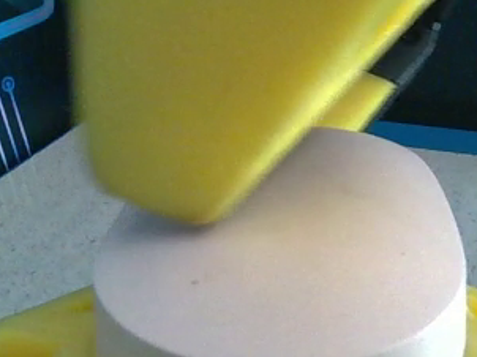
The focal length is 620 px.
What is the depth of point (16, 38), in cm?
72.9
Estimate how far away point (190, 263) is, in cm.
6.1
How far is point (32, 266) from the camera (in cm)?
54.1
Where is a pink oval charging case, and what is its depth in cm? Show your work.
Location: (289, 269)
Edge pixels: (95, 300), (465, 300)
Apparent size = 465 − 95 = 370 px
Physical size ≈ 3.5 cm
Depth = focal length × physical size / apparent size = 620 × 3.5 / 370 = 5.9 cm
